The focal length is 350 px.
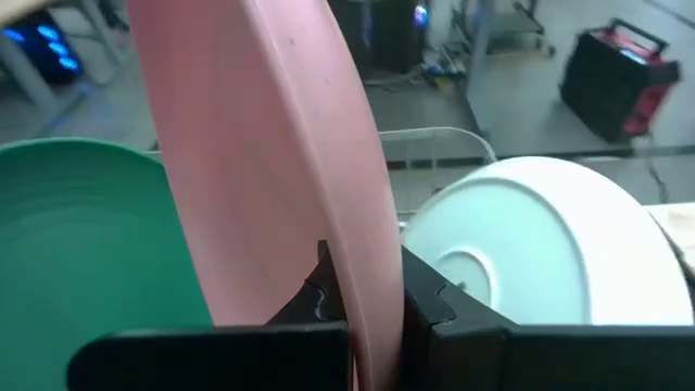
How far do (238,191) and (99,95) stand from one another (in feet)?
10.262

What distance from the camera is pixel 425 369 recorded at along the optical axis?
62 mm

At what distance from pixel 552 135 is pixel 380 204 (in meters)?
2.121

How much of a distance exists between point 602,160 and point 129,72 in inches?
130.39

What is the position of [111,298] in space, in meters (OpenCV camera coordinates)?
(-0.155, 0.069, 0.231)

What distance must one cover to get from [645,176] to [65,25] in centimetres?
420.3

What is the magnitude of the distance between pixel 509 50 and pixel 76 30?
3.568 metres

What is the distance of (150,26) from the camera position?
0.517 ft

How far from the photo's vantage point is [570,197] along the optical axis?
198 mm

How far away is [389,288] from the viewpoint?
66mm

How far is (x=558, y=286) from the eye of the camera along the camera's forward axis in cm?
17.6

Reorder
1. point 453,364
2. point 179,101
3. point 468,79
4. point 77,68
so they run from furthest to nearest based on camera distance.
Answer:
point 77,68 > point 468,79 > point 179,101 > point 453,364

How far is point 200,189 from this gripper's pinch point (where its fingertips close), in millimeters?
114

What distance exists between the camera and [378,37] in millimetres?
2231

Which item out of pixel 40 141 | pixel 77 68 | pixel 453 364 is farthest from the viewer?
pixel 77 68

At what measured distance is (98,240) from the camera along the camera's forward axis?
0.750ft

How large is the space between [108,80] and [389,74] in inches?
86.97

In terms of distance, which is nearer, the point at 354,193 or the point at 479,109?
the point at 354,193

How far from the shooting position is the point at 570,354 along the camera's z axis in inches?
1.44

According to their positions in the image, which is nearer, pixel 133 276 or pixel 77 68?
pixel 133 276

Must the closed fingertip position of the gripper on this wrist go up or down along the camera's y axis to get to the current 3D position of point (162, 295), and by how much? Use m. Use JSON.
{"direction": "down", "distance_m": 0.056}

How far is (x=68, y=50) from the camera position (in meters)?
2.755

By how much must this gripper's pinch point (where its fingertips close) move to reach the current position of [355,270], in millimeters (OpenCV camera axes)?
(-9, -5, -48)

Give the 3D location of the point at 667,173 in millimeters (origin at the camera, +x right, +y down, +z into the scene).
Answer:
(1476, -94, 1608)

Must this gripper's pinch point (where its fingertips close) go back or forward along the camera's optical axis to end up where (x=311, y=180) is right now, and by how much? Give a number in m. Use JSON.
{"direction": "back", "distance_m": 0.051}

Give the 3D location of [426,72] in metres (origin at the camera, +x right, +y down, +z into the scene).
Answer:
(0.532, -0.806, 2.343)
